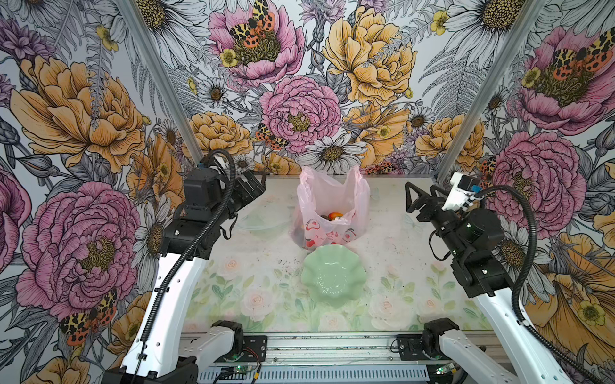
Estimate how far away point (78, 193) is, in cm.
58.6
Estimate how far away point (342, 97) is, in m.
0.97
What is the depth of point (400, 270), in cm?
93.2
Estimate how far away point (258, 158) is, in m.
1.20
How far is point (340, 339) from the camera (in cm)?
78.6
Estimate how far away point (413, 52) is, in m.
0.85
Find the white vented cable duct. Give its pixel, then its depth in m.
(205, 373), 0.714 m
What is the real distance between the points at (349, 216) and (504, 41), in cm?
79.3
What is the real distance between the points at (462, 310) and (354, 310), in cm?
37.0
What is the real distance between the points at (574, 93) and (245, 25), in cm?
96.2
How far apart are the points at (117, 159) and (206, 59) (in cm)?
45.5
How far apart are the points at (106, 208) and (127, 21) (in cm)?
57.3
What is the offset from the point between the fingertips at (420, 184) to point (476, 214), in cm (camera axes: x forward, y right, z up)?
-17.8, 3.5, -7.0
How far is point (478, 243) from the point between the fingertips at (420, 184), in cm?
22.5
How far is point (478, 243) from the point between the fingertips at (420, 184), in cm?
22.6
